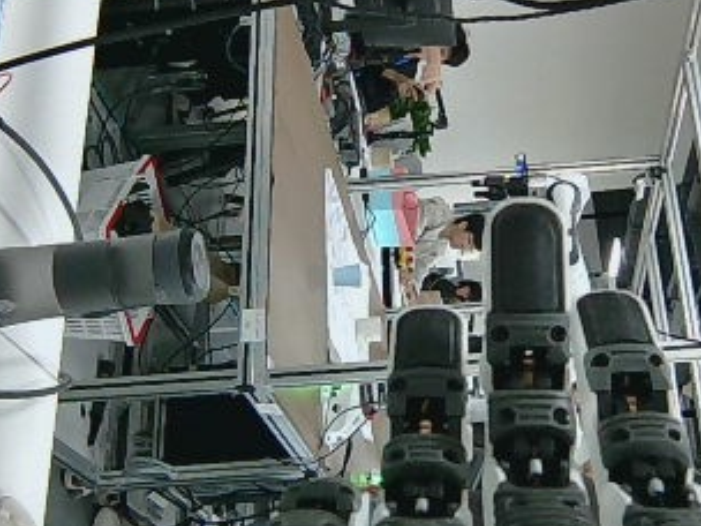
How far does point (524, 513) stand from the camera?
20.0 centimetres

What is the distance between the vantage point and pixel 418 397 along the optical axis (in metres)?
0.228

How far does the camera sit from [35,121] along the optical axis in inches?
49.94

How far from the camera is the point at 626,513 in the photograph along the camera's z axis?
0.674 ft

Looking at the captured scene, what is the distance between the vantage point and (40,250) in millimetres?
1071

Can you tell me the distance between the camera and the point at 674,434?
23.0 centimetres

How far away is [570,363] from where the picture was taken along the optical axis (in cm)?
23.3

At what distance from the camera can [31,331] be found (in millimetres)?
1211

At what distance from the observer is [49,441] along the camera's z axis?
1237mm
